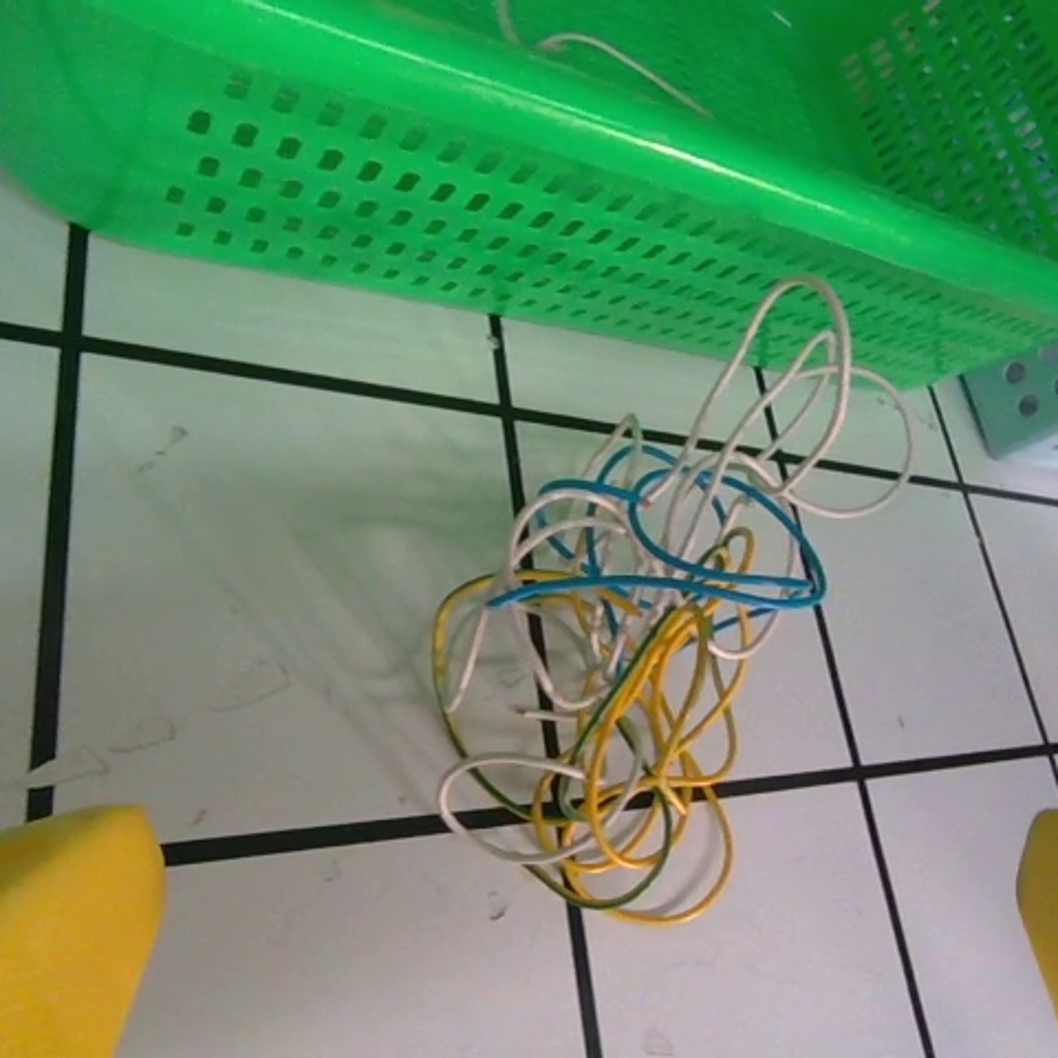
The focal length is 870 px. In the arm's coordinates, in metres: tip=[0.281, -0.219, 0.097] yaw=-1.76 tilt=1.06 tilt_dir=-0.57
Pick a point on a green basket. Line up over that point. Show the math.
Green basket: at (538, 199)
Spot straight below the gripper: (320, 906)
Offset right in the image ≈ 0.004 m
Offset up in the image ≈ 0.123 m
Image right, in the arm's axes = (cos(yaw), sin(yaw)) = (cos(-1.76), sin(-1.76)) = (-0.188, -0.982)
Image up, in the arm's axes = (-sin(yaw), cos(yaw)) = (0.982, -0.188)
Move = offset right · image right + offset up · image up = 0.004 · (-0.188, -0.982) + 0.123 · (0.982, -0.188) = (0.120, -0.027) m
New position = tip + move = (0.281, -0.219) + (0.120, -0.027) = (0.401, -0.246) m
Length of the move = √(0.120² + (-0.027)²) = 0.123 m
Lined up before moving (within 0.02 m)? 0.123 ≥ 0.02, so no
